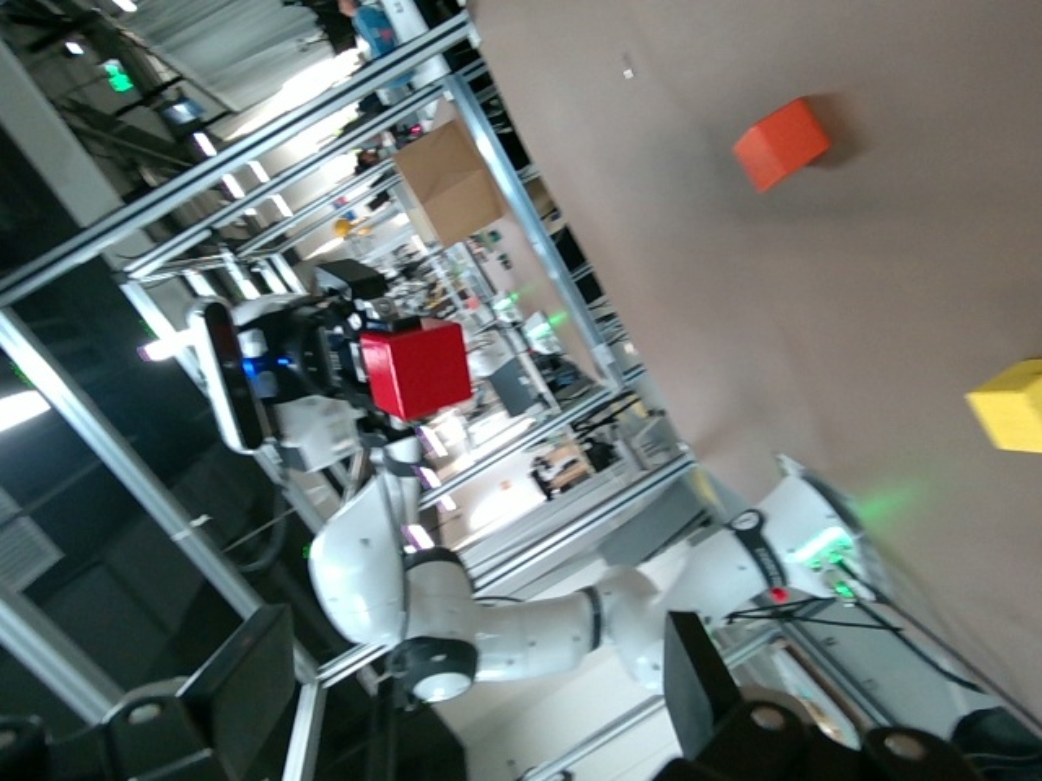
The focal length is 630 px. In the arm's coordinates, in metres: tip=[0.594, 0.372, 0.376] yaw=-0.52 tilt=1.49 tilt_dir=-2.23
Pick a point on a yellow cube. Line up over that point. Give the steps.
Yellow cube: pixel (1006, 402)
Spot straight below the gripper: right of the image
Offset right in the image ~ 0.126 m, after correcting for the viewing angle (in raw pixels, the point is left of the landing spot)
Offset up in the image ~ -0.263 m
Image right, in the arm's axes = (cos(yaw), sin(yaw)) = (cos(-0.52), sin(-0.52)) = (0.868, -0.497)
Image up, in the arm's axes = (-sin(yaw), cos(yaw)) = (0.497, 0.868)
Move = offset right * image right + offset up * image up = 0.126 * (0.868, -0.497) + (-0.263) * (0.497, 0.868) = (-0.021, -0.291) m
Goal = tip + move = (0.594, 0.372) + (-0.021, -0.291) = (0.573, 0.081) m
Distance to move = sqrt((-0.021)**2 + (-0.291)**2) = 0.292 m
Lined up before the move (within 0.02 m)? 0.292 >= 0.02, so no
